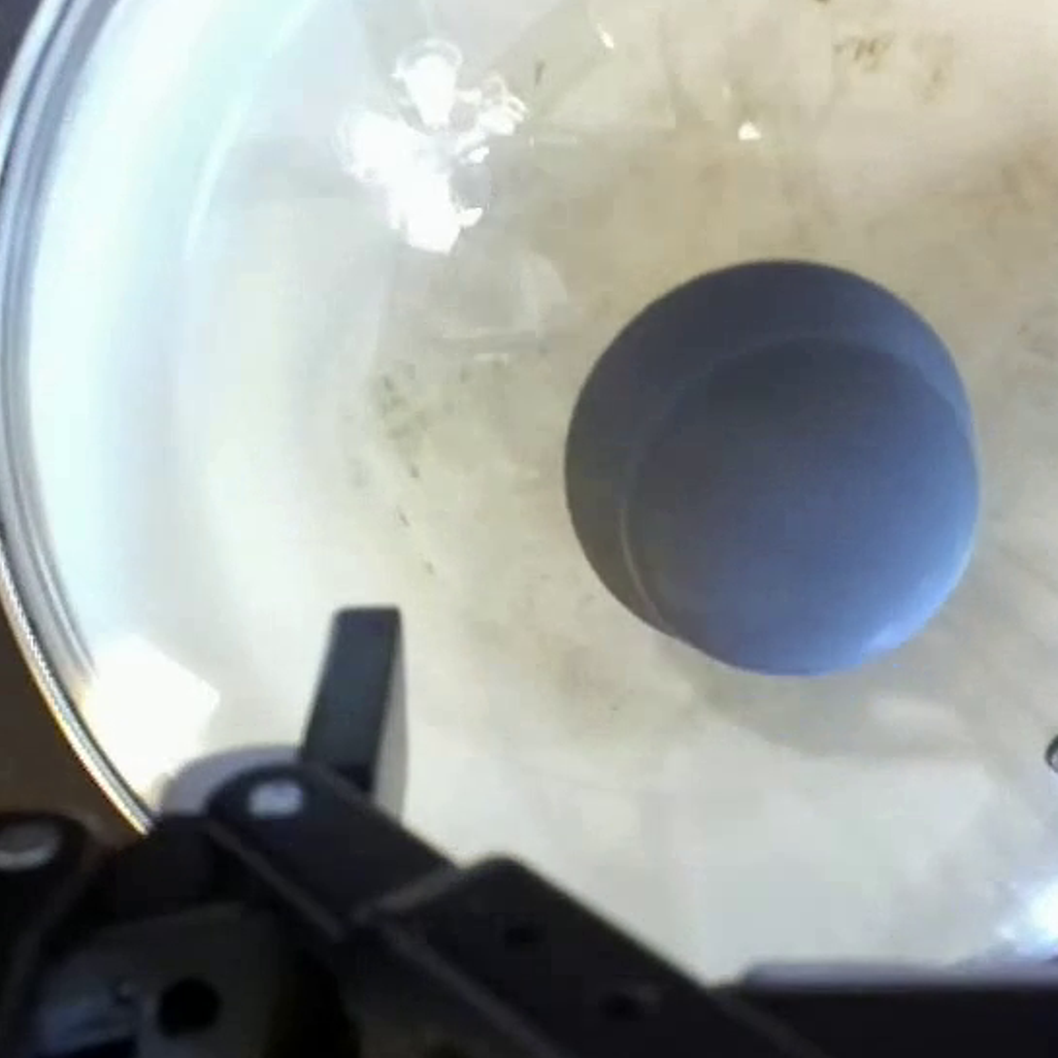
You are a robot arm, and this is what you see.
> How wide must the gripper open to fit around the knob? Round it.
Approximately 0.06 m
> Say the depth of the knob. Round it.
Approximately 0.20 m
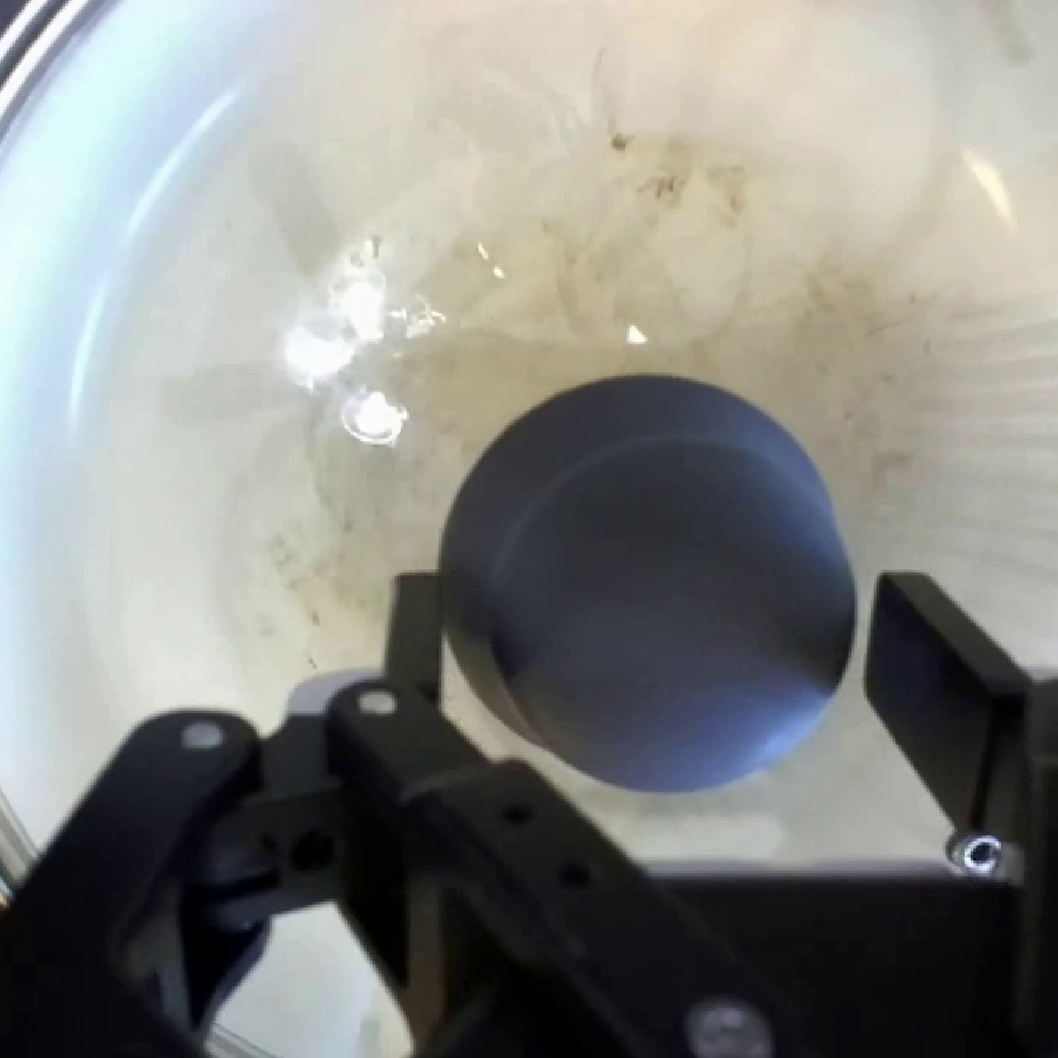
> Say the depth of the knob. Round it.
Approximately 0.16 m
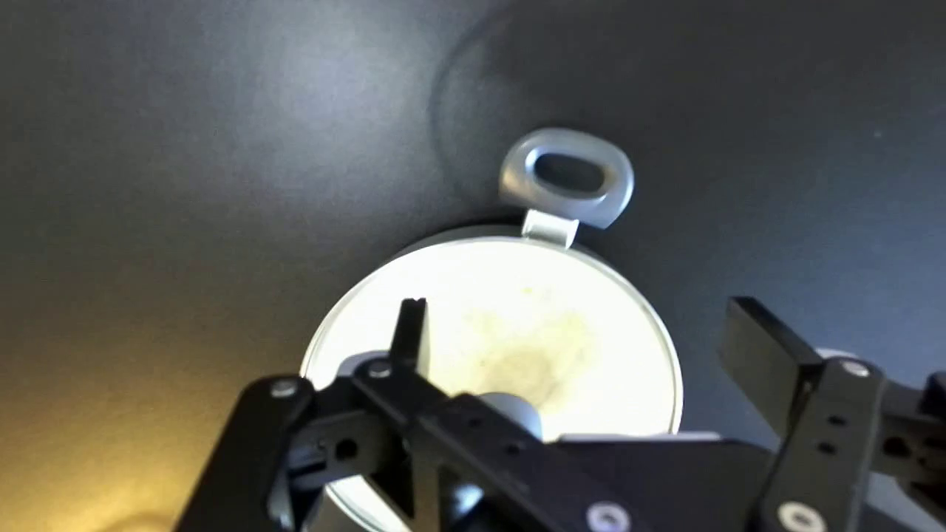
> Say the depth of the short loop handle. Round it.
Approximately 0.34 m
